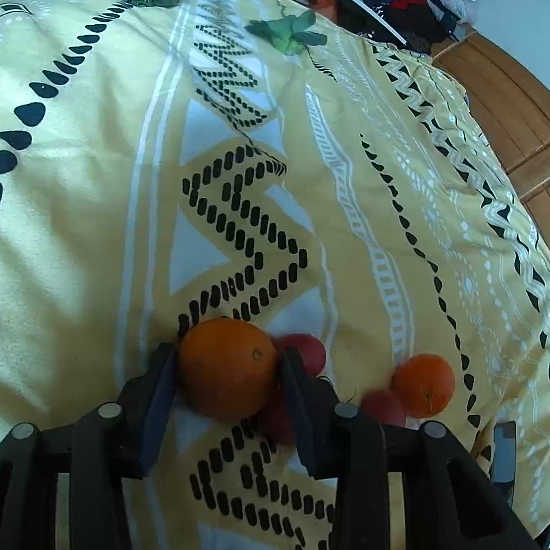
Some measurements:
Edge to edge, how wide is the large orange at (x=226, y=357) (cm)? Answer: A gripper closing on the large orange at (x=226, y=357) needs an opening of about 3.4 centimetres.
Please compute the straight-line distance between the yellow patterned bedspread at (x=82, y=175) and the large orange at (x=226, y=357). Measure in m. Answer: The direct distance between the yellow patterned bedspread at (x=82, y=175) and the large orange at (x=226, y=357) works out to 0.099 metres.
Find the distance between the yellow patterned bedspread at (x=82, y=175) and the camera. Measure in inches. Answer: The yellow patterned bedspread at (x=82, y=175) sits 4.7 inches from the camera.
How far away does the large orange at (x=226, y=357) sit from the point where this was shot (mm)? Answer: Along the camera's viewing axis, the large orange at (x=226, y=357) is 100 millimetres out.
